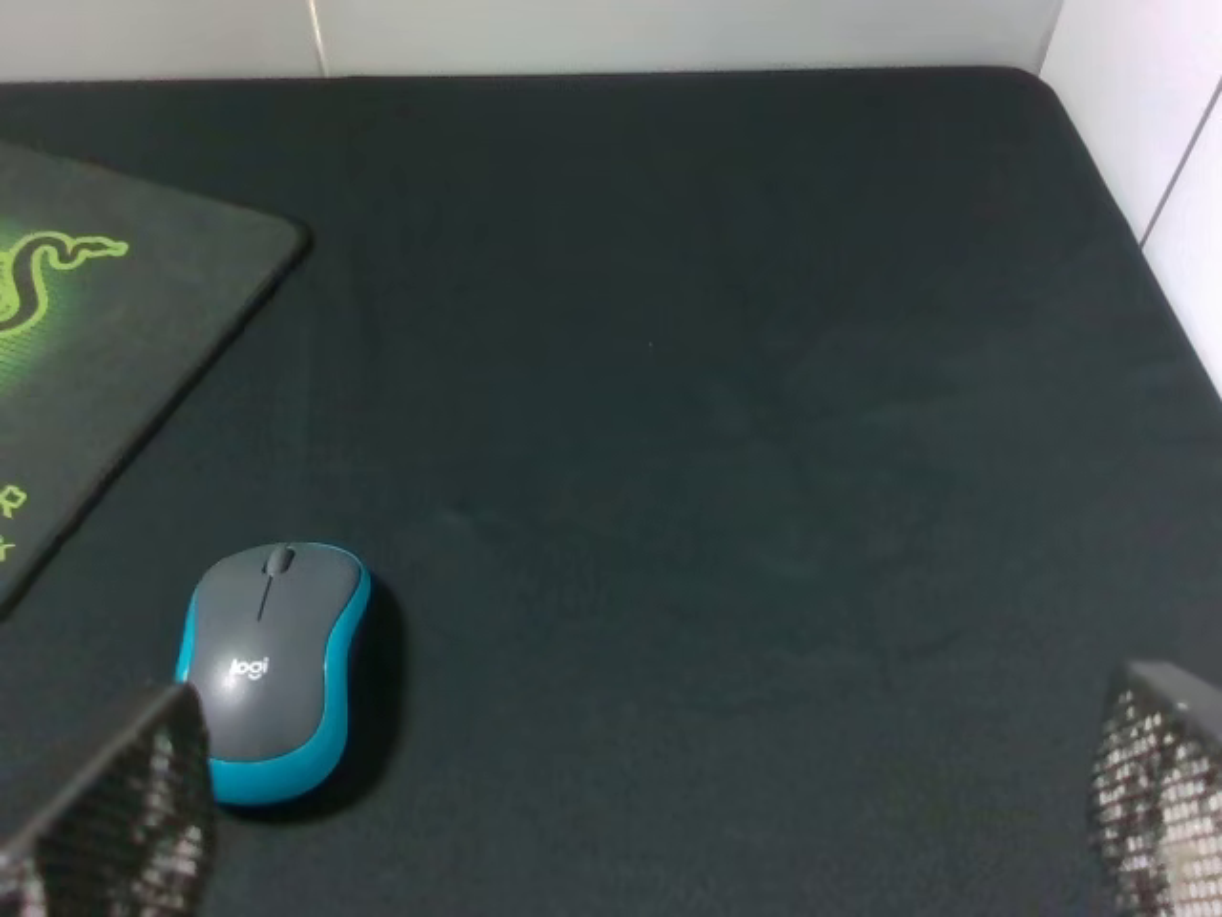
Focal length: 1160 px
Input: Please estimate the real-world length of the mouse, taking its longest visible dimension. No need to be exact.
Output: Somewhere around 0.09 m.
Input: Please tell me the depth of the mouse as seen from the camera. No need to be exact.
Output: Approximately 0.38 m.
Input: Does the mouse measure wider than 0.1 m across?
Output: no
